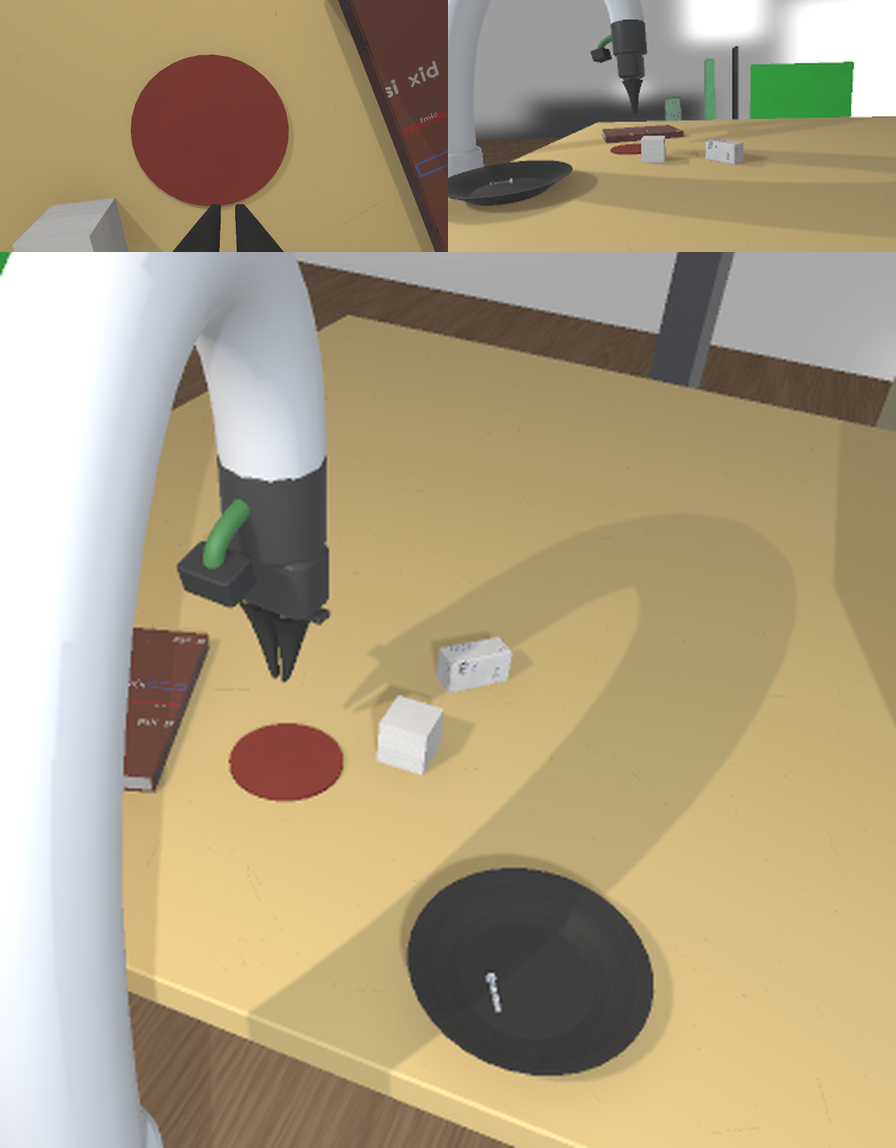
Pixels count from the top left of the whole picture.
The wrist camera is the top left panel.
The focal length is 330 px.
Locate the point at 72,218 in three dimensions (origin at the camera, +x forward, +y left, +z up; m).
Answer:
(0.201, 0.092, -0.056)

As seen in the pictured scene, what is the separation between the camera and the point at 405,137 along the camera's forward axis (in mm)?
190

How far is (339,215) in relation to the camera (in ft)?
0.731

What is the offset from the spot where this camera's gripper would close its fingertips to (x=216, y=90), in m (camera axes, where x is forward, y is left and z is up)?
(0.065, 0.006, 0.055)

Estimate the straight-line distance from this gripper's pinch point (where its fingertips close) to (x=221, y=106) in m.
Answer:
0.081

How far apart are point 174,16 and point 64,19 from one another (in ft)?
0.207

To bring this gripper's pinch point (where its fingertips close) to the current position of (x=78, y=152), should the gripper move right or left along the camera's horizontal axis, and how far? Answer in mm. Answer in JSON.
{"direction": "left", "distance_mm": 95}

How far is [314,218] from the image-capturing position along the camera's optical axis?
22.3cm

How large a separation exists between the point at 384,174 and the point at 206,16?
0.149m

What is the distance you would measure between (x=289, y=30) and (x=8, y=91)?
0.173m

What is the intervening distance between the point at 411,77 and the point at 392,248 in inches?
4.81

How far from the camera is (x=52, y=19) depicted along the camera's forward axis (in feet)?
0.624

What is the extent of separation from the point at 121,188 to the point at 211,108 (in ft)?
0.268

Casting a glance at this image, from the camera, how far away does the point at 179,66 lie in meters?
0.193

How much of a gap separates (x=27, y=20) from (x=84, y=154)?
8.6cm

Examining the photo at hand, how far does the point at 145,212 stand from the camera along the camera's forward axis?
22.3cm

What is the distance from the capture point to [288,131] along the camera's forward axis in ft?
0.679

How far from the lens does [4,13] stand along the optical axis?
0.190 metres

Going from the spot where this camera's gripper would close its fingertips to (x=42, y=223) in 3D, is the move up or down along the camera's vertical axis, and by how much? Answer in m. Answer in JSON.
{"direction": "down", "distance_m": 0.025}

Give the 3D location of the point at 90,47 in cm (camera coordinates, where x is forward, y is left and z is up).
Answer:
(19.4, 7.8, 4.6)

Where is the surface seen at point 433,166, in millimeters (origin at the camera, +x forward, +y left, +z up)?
(194, -123, -24)

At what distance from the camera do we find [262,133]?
203 millimetres
